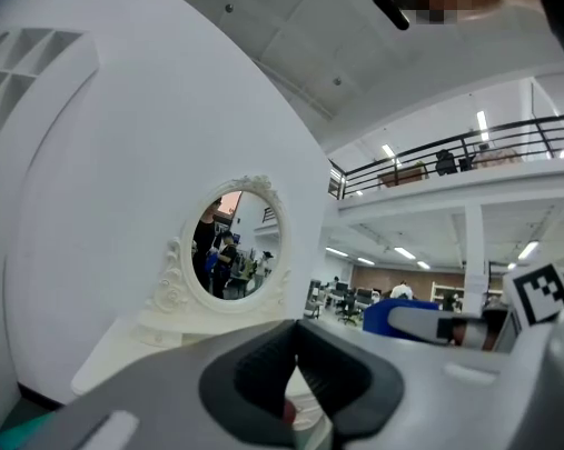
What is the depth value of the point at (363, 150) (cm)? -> Around 498.5 cm
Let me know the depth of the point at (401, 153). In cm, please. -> Around 274.1 cm
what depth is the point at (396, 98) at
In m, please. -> Around 2.839 m
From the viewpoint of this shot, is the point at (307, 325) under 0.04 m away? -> No
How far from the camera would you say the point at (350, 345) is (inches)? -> Around 2.6 in
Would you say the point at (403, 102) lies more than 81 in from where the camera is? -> Yes
